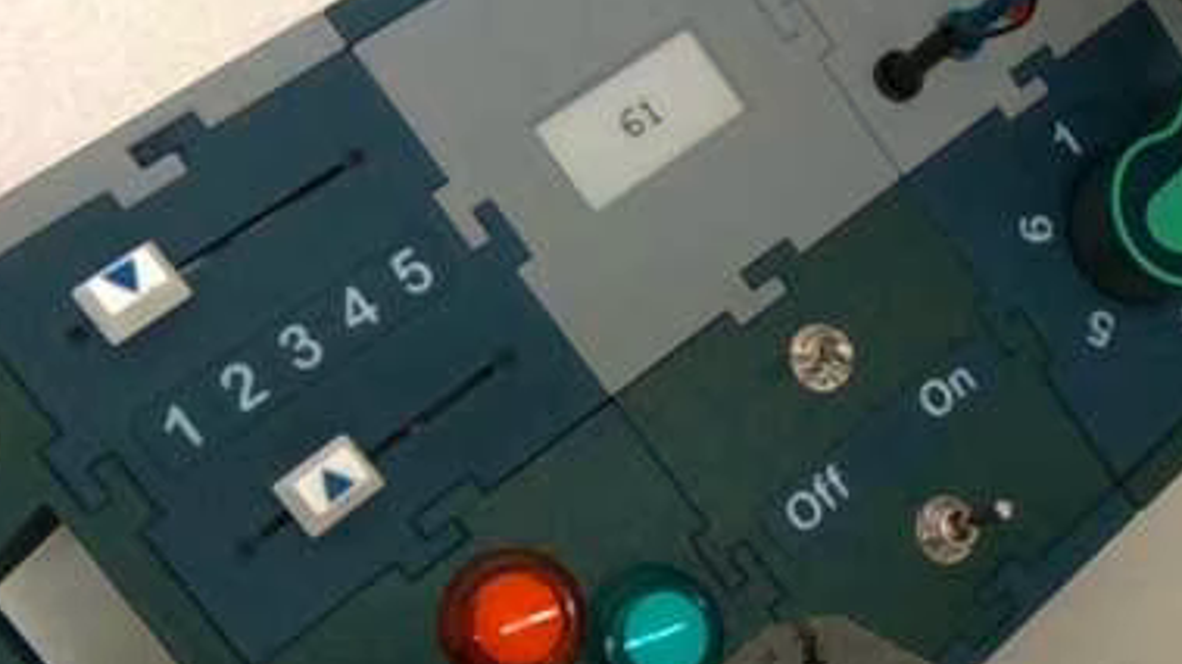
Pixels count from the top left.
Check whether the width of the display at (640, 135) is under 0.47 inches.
No
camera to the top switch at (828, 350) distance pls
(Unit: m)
0.337 meters or so.
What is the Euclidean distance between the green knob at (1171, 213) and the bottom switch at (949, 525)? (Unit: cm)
Around 10.1 centimeters, point to point.
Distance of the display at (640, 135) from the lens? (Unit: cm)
Roughly 32.8 centimeters.
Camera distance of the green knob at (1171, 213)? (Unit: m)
Looks like 0.351 meters.
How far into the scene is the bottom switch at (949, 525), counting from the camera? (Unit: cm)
The depth is 34.1 centimeters.
